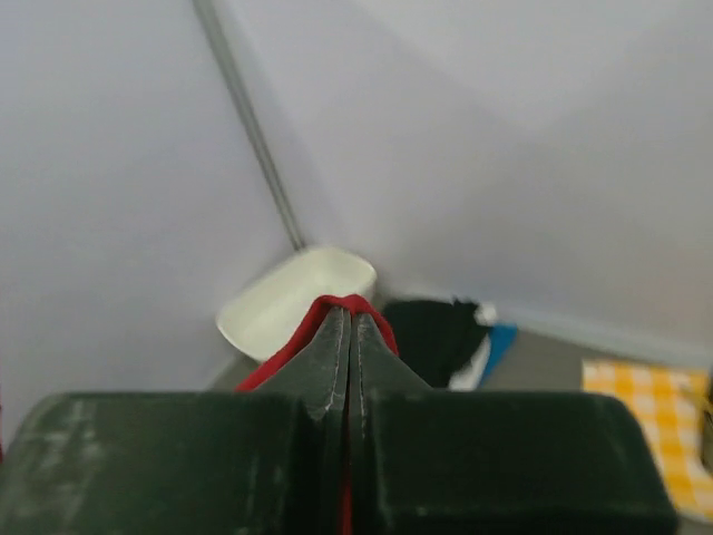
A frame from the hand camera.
Let me know how far beyond pixel (448, 147) pixel (296, 186) sits along the viewing direction.
The additional distance from the camera to pixel (296, 186), beyond pixel (448, 147), is 12.6 inches.
Now find how far pixel (421, 274) is from pixel (484, 100).
As the crow flies, pixel (484, 100) to pixel (421, 274) is 17.0 inches.
For my depth test, please say which of pixel (484, 100) and pixel (421, 274) is the farther object.
When pixel (484, 100) and pixel (421, 274) are compared by camera distance, the farther is pixel (421, 274).
how far is it pixel (286, 154) to pixel (448, 147)
Taking depth into account, pixel (286, 154) and pixel (448, 147) are 16.7 inches apart.
